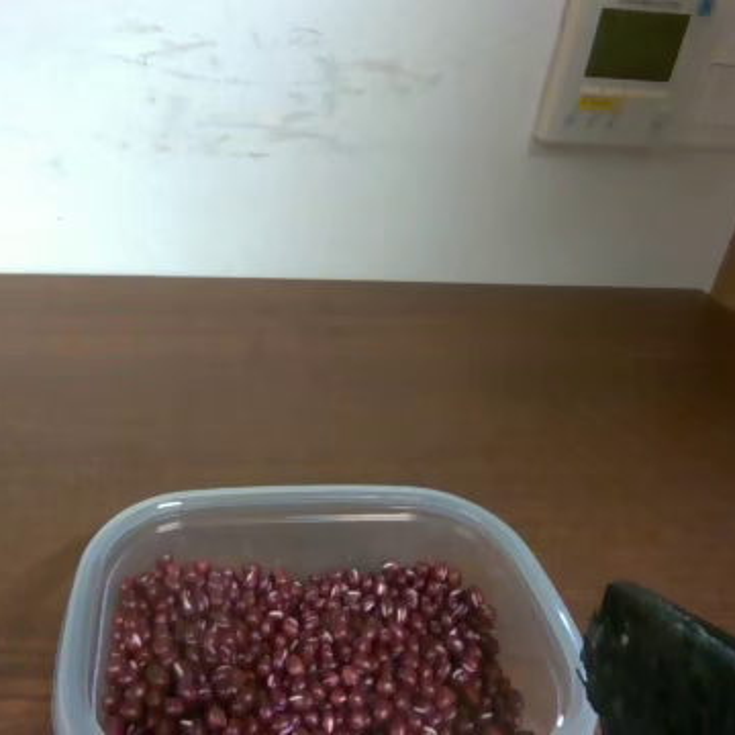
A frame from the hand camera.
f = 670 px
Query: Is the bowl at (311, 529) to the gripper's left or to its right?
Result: right
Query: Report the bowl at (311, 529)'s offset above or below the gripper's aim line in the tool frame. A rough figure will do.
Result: 4 inches down
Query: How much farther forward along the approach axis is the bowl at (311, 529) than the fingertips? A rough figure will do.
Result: 5 inches
